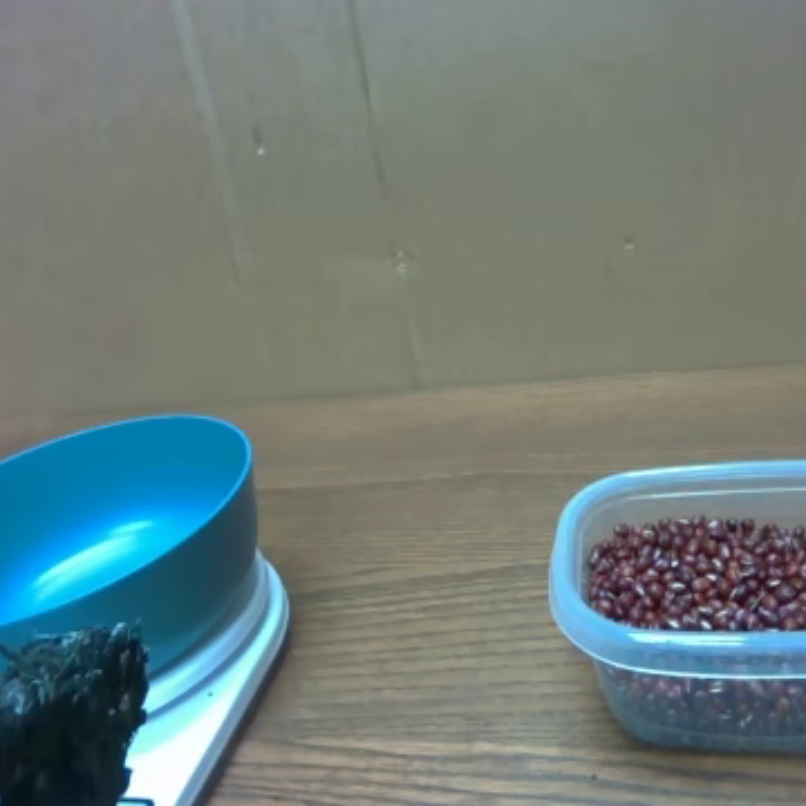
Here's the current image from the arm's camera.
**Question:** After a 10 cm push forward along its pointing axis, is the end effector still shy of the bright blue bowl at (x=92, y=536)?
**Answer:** yes

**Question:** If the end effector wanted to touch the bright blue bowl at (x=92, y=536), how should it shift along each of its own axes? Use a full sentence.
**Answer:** Move the gripper 22.7 cm left, 16.2 cm down and 25.7 cm forward.

